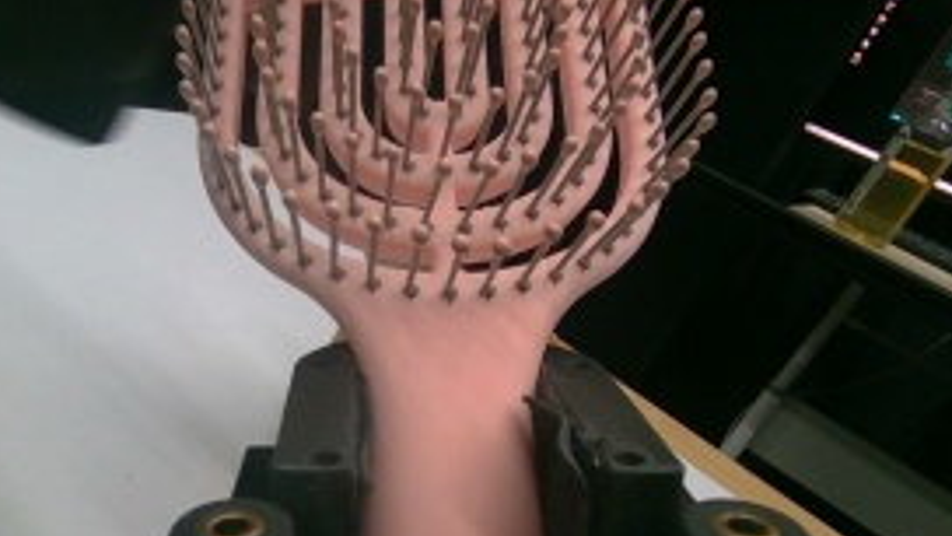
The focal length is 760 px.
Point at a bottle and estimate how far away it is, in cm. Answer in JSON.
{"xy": [925, 141], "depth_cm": 104.9}
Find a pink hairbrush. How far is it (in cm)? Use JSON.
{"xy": [456, 78], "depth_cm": 9.4}
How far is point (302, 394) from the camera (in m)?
0.089
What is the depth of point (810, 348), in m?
1.493
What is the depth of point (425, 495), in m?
0.087
